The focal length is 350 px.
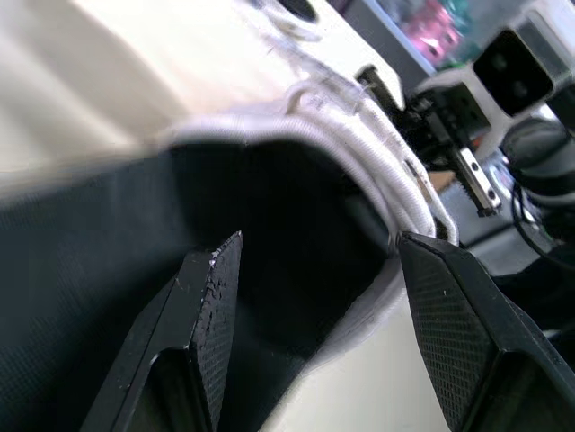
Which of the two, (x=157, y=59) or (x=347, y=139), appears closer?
(x=347, y=139)

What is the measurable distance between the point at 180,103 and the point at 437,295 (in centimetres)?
17.8

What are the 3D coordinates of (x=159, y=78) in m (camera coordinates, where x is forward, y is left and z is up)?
(0.206, 0.075, 0.080)

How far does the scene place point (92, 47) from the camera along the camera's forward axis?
0.606 feet

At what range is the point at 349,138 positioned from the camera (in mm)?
111

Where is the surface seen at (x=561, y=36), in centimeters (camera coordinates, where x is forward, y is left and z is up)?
(16.3, -12.7, 8.3)

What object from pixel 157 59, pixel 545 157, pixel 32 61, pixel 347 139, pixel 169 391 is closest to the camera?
pixel 169 391

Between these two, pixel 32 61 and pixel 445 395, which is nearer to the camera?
pixel 445 395

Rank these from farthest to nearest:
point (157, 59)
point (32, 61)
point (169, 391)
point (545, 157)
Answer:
point (545, 157) > point (157, 59) > point (32, 61) > point (169, 391)

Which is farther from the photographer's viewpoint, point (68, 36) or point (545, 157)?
point (545, 157)

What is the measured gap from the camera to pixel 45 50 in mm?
163

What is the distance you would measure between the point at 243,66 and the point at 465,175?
18.2cm

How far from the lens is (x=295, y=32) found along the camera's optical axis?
0.360m

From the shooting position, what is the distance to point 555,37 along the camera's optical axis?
16.4 cm

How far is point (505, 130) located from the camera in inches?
8.12

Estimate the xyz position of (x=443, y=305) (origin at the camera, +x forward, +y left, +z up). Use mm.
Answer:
(75, -33, -19)

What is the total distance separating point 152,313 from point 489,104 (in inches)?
8.38

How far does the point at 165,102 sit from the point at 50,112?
62 millimetres

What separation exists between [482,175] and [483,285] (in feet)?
0.547

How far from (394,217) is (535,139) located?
248mm

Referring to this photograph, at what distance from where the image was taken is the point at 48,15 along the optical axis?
176 millimetres

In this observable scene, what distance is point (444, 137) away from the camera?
208 mm

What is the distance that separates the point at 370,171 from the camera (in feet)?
0.379
